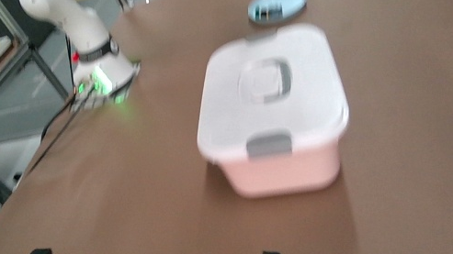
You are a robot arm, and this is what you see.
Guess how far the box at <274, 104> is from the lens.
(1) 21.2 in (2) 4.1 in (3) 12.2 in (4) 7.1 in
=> (1)
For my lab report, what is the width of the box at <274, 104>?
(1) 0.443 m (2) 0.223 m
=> (2)
